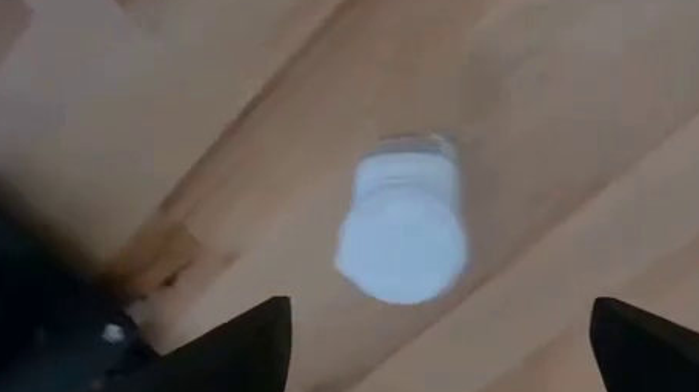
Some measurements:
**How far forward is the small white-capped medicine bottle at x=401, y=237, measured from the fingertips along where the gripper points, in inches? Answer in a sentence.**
Depth-wise, along the approach, the small white-capped medicine bottle at x=401, y=237 lies in front of the fingers by 1.9 inches.

